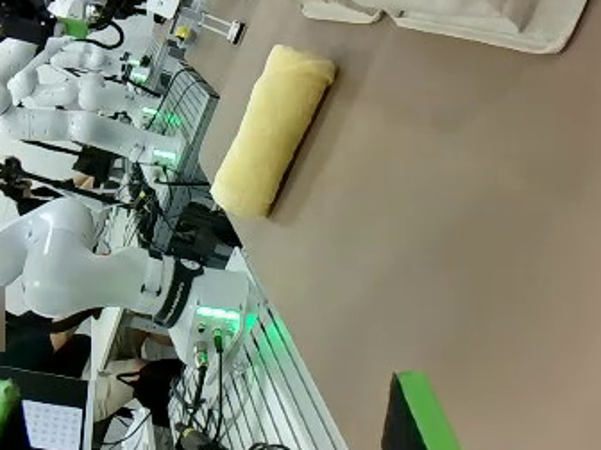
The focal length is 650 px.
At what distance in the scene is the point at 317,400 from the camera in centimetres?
84.1

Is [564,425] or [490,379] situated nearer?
[564,425]

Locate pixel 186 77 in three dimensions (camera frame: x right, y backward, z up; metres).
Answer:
(-0.498, -2.819, 0.662)

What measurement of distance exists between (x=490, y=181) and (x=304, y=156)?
342 millimetres

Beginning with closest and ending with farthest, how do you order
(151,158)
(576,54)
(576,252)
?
1. (576,252)
2. (576,54)
3. (151,158)

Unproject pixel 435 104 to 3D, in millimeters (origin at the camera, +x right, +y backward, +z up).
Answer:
(117, -542, 102)

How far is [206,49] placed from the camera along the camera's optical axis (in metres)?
2.472

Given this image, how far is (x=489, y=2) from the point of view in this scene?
390 millimetres

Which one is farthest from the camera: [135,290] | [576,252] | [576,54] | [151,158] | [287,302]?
[151,158]

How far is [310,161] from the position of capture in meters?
0.742

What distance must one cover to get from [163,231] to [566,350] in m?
1.977

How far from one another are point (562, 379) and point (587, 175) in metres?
0.120

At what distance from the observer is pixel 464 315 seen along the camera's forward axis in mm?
429

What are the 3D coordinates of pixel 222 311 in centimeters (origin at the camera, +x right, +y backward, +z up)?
(-13.3, -111.0, -15.0)

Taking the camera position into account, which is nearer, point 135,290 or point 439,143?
point 439,143

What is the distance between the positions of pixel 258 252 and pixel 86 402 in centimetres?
83.7

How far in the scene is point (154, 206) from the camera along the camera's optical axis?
7.516ft

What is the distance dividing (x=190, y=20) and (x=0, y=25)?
64.02 inches

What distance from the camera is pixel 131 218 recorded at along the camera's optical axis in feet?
8.772

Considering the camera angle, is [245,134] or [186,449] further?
[186,449]

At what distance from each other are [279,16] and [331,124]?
40.2 centimetres

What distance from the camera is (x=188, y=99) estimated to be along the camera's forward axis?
253.8cm

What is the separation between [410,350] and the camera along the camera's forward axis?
18.34 inches
